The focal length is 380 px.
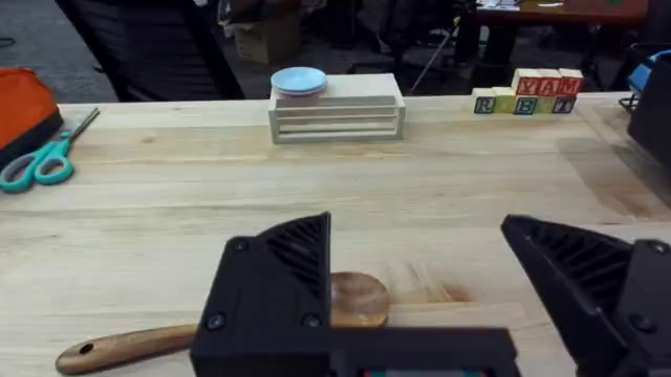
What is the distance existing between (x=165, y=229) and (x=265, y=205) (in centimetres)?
11.0

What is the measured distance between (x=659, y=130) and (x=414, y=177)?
276mm

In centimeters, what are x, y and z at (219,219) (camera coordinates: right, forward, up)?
(-12.5, 42.2, -3.0)

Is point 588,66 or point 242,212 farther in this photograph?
point 588,66

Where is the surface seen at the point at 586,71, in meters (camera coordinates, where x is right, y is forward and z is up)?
(1.451, 2.178, 0.690)

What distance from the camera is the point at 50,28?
3838mm

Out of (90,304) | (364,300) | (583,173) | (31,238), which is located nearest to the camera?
(364,300)

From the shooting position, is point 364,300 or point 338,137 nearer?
point 364,300

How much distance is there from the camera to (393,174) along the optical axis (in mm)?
481

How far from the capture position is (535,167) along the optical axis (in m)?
0.490

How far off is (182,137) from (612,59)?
322.2cm

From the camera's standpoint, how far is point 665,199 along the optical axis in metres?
0.437

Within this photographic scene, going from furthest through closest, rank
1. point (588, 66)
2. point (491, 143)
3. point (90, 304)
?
point (588, 66) > point (491, 143) > point (90, 304)

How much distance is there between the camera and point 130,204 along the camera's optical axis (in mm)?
444

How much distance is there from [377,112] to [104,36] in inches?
36.04

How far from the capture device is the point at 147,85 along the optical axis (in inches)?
43.71

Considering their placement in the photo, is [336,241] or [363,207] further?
[363,207]

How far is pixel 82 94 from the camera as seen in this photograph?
266.6cm

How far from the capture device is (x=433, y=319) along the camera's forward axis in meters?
0.323

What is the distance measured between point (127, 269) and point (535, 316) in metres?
0.374

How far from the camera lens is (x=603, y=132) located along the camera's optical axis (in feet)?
1.807

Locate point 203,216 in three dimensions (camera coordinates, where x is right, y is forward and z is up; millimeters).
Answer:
(-144, 427, -27)

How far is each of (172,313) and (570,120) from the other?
0.598m
